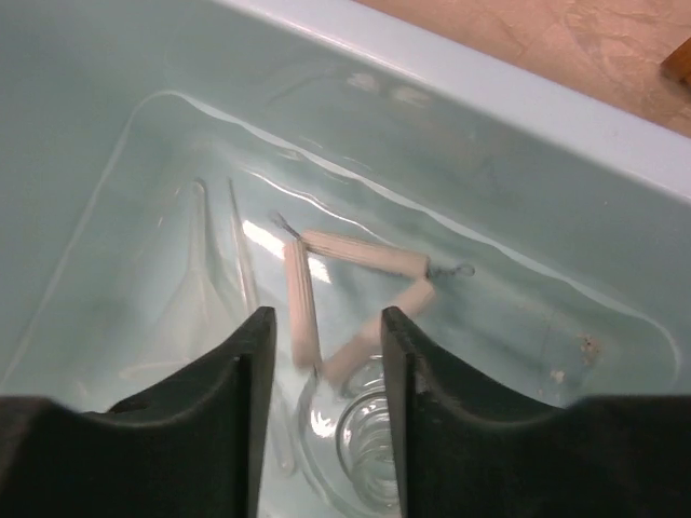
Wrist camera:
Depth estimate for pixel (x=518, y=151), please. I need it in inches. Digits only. 3.9
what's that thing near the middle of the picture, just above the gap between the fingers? it's a triangle made of three pale tubes joined with twisted wire.
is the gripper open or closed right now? it's open, with a gap between the two black fingers.
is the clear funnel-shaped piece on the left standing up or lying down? it's lying down on its side.
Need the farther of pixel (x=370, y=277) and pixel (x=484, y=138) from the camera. pixel (x=370, y=277)
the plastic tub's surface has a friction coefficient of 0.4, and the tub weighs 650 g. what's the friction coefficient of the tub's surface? the friction coefficient is 0.4.
